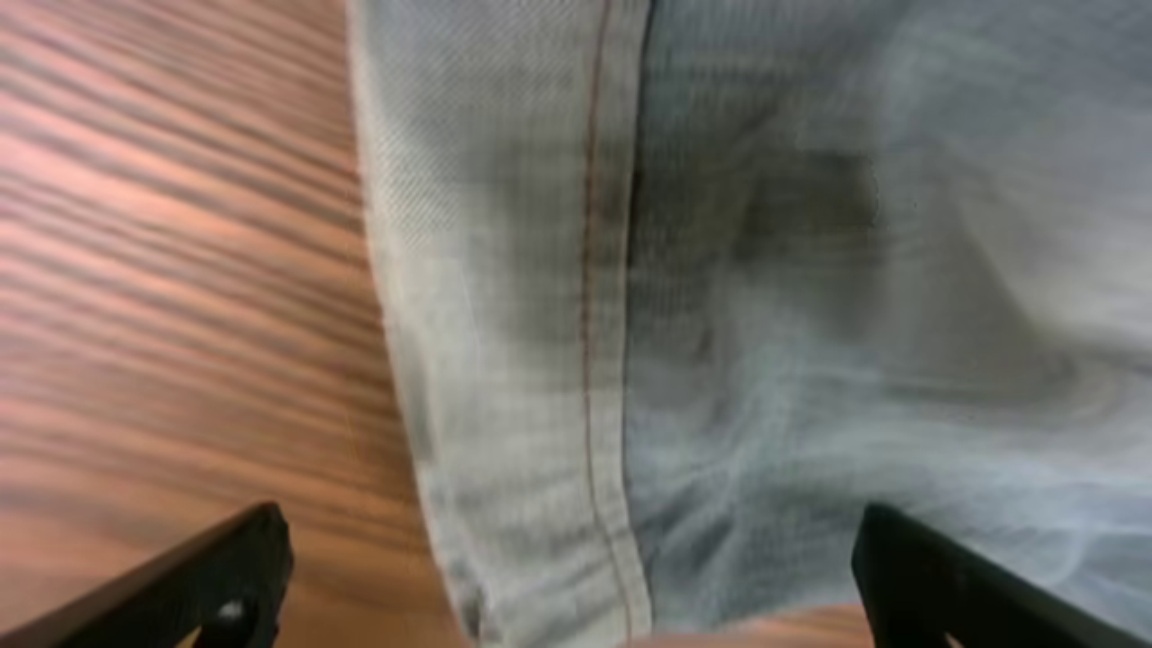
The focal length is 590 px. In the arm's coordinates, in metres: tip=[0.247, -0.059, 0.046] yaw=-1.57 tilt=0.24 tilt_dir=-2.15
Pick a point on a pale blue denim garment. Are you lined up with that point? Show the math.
Pale blue denim garment: pixel (762, 218)
Going straight down, the gripper lands at: (524, 323)
Gap right in the picture ~ 0.058 m
Gap up in the picture ~ 0.024 m
Picture right, in the arm's axes = (cos(yaw), sin(yaw)) = (cos(-1.57), sin(-1.57)) = (0.001, -1.000)
Picture up, in the arm's axes = (-sin(yaw), cos(yaw)) = (1.000, 0.001)
Move = gap right * picture right + gap up * picture up = 0.058 * (0.001, -1.000) + 0.024 * (1.000, 0.001) = (0.024, -0.058) m
New position = tip + move = (0.247, -0.059) + (0.024, -0.058) = (0.271, -0.117) m
Distance to move = sqrt(0.024**2 + (-0.058)**2) = 0.063 m
Lined up (within 0.02 m)? 0.063 >= 0.02, so no
